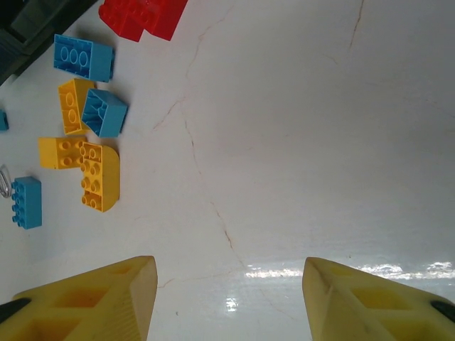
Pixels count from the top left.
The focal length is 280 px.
Q: Is the claw currently positioned left of the yellow brick seen at (59,152)?
A: no
Q: Which way sideways should the small blue brick seen at (27,211) move so that it sits halfway across the photo horizontally?
A: right
Q: The small blue brick seen at (27,211) remains still. In the picture, must the yellow brick seen at (59,152) travel down or up to get to it?
A: down
